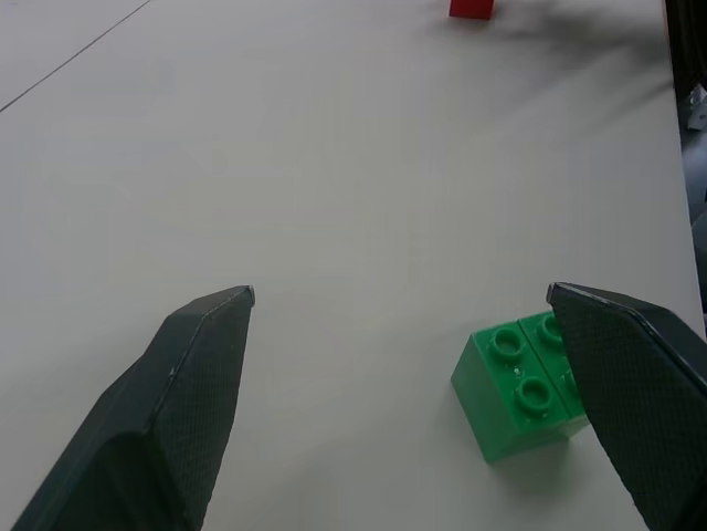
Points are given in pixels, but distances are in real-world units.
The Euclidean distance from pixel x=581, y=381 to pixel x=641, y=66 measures 273 millimeters.
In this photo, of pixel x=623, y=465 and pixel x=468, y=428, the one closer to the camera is pixel x=623, y=465.
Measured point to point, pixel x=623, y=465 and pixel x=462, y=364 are 68 millimeters apart.
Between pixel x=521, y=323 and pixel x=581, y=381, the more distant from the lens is pixel x=521, y=323.
